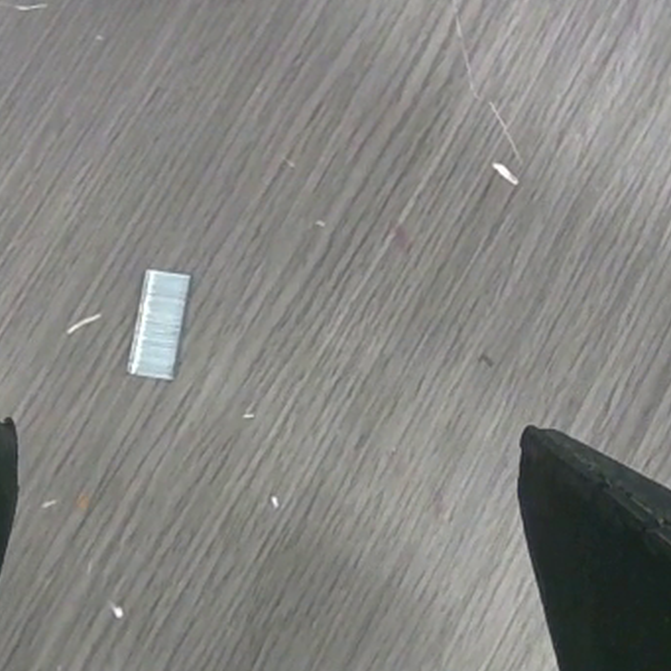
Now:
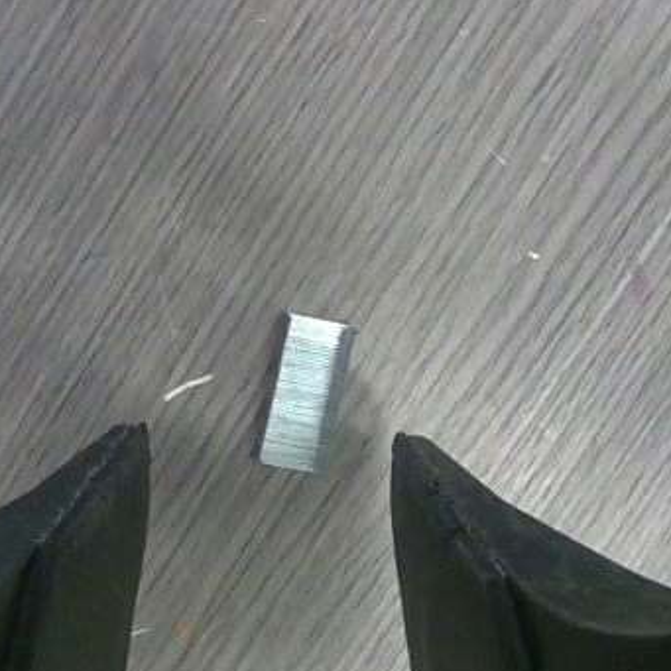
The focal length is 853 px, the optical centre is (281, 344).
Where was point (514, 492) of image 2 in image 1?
[326, 393]
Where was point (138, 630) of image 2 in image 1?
[48, 502]
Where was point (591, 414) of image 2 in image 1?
[377, 332]
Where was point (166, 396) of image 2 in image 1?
[69, 330]
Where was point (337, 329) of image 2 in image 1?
[183, 279]
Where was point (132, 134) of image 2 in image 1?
[47, 165]
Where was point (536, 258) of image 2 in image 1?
[322, 225]
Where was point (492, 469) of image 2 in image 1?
[307, 374]
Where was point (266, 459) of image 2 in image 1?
[138, 371]
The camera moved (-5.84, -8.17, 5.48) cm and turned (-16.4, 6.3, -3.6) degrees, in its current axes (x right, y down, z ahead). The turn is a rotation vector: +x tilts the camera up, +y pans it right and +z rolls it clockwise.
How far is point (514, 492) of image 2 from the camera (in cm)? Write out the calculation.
In image 1: (326, 393)
Lens distortion: small
With the camera's turn undone = (326, 393) rotated by (16.4, -6.3, 3.6) degrees = (236, 145)
Shift in y = 145 - 492 = -347 px
Pixels from centre = 145 - 344 = -199 px
Depth = (focal length * move down - pixels from centre * move ahead) / shift = (853 * (-8.17) - (-199) * 5.48) / (-347) = (-6969.01 - (-1090.52)) / (-347) = -5878.49 / (-347) = 16.9 cm
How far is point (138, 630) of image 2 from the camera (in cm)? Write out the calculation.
In image 1: (48, 502)
Lens distortion: small
With the camera's turn undone = (48, 502) rotated by (16.4, -6.3, 3.6) degrees = (-56, 239)
Shift in y = 239 - 630 = -391 px
Pixels from centre = 239 - 344 = -105 px
Depth = (focal length * move down - pixels from centre * move ahead) / shift = (853 * (-8.17) - (-105) * 5.48) / (-391) = (-6969.01 - (-575.4)) / (-391) = -6393.61 / (-391) = 16.4 cm
